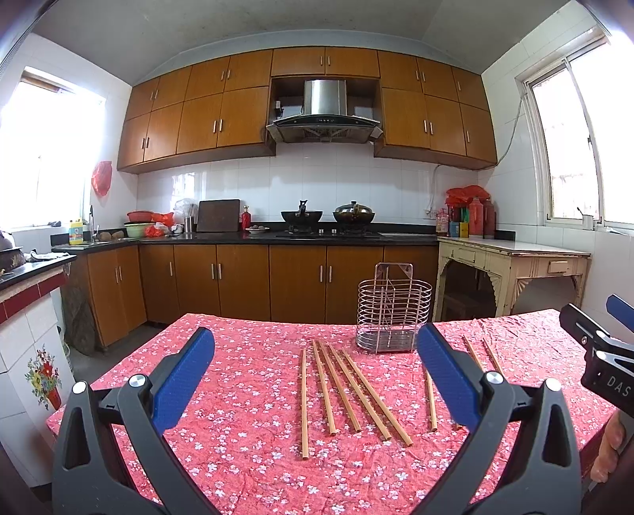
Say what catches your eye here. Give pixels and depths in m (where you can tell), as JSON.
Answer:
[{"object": "red floral tablecloth", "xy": [246, 396], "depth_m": 0.308}, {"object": "empty wire utensil holder", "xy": [393, 311]}, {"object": "kitchen counter", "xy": [277, 236], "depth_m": 1.697}]

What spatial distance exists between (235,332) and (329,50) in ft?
7.268

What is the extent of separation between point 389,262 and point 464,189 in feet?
3.832

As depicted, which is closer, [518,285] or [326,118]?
[518,285]

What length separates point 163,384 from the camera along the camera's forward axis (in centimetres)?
6.6

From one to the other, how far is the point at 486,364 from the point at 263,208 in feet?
6.661

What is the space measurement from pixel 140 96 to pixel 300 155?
188.3cm

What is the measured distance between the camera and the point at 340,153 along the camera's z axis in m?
2.036

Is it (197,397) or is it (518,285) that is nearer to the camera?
(197,397)

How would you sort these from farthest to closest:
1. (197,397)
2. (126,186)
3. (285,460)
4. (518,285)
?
1. (126,186)
2. (518,285)
3. (197,397)
4. (285,460)

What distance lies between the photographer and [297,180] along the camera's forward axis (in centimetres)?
207.3

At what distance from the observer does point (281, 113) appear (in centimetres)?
198.2

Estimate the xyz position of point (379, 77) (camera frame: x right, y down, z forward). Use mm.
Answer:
(524, -1490, 1568)

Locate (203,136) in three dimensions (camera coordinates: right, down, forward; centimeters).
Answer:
(-91.9, -99.3, 167.2)

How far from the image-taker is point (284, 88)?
1801mm

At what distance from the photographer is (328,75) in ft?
5.203

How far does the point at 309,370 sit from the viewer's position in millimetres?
390

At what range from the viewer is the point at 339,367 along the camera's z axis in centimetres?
39.9
